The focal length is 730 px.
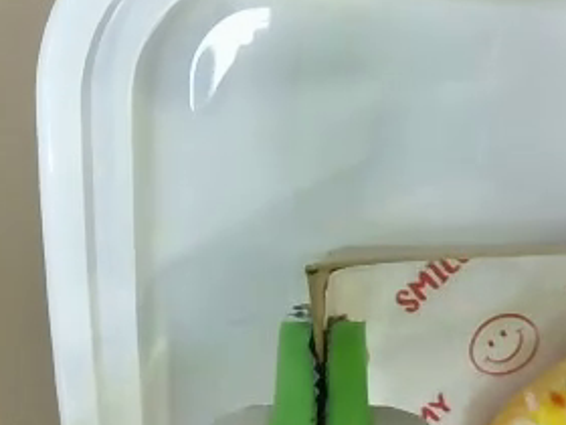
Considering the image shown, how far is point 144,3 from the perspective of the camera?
5.07 inches

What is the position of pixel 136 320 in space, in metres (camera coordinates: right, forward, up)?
(-0.031, 0.154, -0.023)

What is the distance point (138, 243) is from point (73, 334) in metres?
0.024

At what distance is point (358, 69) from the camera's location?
5.93 inches

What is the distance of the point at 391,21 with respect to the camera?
0.482 ft

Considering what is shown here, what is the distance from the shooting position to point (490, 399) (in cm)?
17.8

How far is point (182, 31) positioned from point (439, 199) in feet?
0.219

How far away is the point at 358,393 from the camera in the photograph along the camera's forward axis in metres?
0.122

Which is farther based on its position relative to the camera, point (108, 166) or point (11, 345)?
point (11, 345)

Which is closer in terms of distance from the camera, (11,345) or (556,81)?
(556,81)

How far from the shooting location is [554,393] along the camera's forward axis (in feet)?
0.517

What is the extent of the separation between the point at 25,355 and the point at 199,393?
4.9 centimetres

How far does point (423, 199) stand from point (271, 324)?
4.6cm

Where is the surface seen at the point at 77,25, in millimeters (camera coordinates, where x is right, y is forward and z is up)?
(-38, 129, 34)

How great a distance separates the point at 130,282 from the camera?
0.151m

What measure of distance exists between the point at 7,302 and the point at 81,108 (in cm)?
7.1

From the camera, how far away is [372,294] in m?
0.168

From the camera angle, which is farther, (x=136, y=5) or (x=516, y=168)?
(x=516, y=168)

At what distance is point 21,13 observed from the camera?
0.505ft

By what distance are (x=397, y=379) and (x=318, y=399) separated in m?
0.054

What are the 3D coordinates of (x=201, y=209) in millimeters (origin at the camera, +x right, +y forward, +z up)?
(-18, 162, 1)
